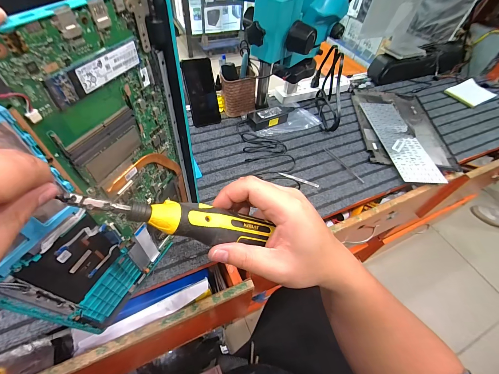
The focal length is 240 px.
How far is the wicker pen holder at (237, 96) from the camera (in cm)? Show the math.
Opposite edges: (248, 70), (248, 113)
True span ≈ 11.5 cm
Apparent span = 113 - 70 = 43 px
Depth = focal length × true span / apparent span = 240 × 11.5 / 43 = 64.2 cm
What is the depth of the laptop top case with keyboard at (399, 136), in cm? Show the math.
Opposite edges: (371, 88), (429, 184)
True span ≈ 31.2 cm
Apparent span = √((429 - 371)² + (184 - 88)²) = 112 px
Depth = focal length × true span / apparent span = 240 × 31.2 / 112 = 66.9 cm
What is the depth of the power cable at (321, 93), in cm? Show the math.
Opposite edges: (332, 45), (327, 131)
True span ≈ 23.5 cm
Apparent span = √((332 - 327)² + (131 - 45)²) = 86 px
Depth = focal length × true span / apparent span = 240 × 23.5 / 86 = 65.6 cm
